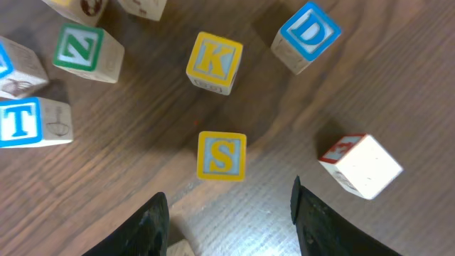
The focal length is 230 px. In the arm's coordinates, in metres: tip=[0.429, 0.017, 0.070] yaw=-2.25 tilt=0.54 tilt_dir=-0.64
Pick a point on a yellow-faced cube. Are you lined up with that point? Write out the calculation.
Yellow-faced cube: at (214, 63)
Spot straight below the gripper: (228, 185)
Offset right in the image ≈ -0.008 m
Offset up in the image ≈ 0.081 m
Image right, in the arm's axes = (cos(yaw), sin(yaw)) = (cos(-2.25), sin(-2.25)) = (-0.628, -0.778)
Image up, in the arm's axes = (-sin(yaw), cos(yaw)) = (0.778, -0.628)
Move = offset right * image right + offset up * image up = -0.008 * (-0.628, -0.778) + 0.081 * (0.778, -0.628) = (0.068, -0.045) m
Goal = tip + move = (0.429, 0.017) + (0.068, -0.045) = (0.497, -0.028) m
Length of the move = sqrt(0.068^2 + (-0.045)^2) = 0.082 m
Lined up (within 0.02 m)? 0.082 >= 0.02, so no
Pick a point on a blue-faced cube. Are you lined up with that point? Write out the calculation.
Blue-faced cube: at (310, 31)
Spot straight below the gripper: (228, 185)
Offset right in the image ≈ 0.054 m
Offset up in the image ≈ 0.102 m
Image right, in the arm's axes = (cos(yaw), sin(yaw)) = (cos(-2.25), sin(-2.25)) = (-0.628, -0.778)
Image up, in the arm's axes = (-sin(yaw), cos(yaw)) = (0.778, -0.628)
Move = offset right * image right + offset up * image up = 0.054 * (-0.628, -0.778) + 0.102 * (0.778, -0.628) = (0.045, -0.106) m
Goal = tip + move = (0.429, 0.017) + (0.045, -0.106) = (0.474, -0.089) m
Length of the move = sqrt(0.045^2 + (-0.106)^2) = 0.115 m
Lined up (within 0.02 m)? 0.115 >= 0.02, so no
